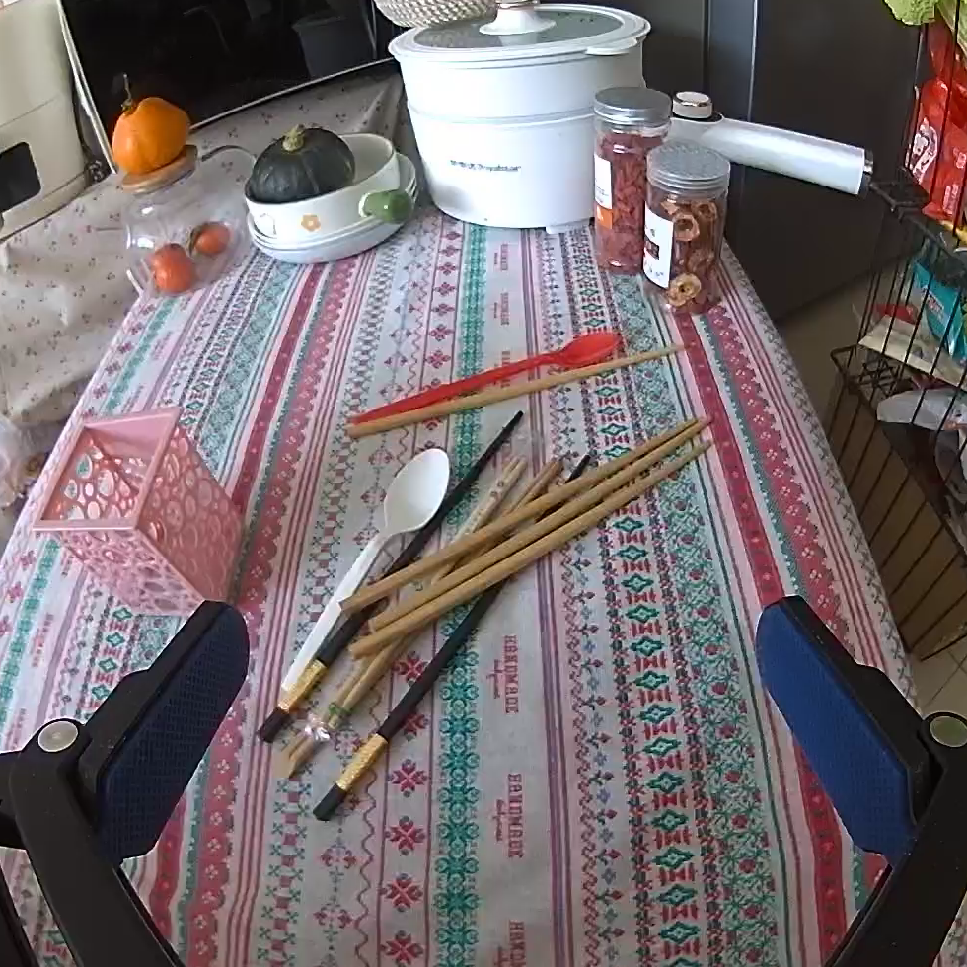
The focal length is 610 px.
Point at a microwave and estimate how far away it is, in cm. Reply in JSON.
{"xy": [219, 9], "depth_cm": 49.6}
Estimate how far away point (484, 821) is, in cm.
22.9
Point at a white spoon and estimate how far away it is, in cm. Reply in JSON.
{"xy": [416, 490], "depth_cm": 34.8}
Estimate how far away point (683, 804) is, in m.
0.222
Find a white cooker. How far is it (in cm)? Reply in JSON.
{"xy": [499, 94], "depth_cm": 42.6}
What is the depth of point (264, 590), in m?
0.323
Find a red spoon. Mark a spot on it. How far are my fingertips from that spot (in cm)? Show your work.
Where the fingertips would meet: pixel (511, 597), depth ≈ 12.9 cm
Red spoon: pixel (592, 347), depth ≈ 42.5 cm
Forward = object depth - fingertip depth = 42.5 - 12.9 = 29.6 cm
Right of the fingertips ≈ 6.0 cm
Down from the fingertips ≈ -9.4 cm
Total distance = √(forward² + right² + down²) = √(29.6² + 6.0² + (-9.4)²) = 31.6 cm
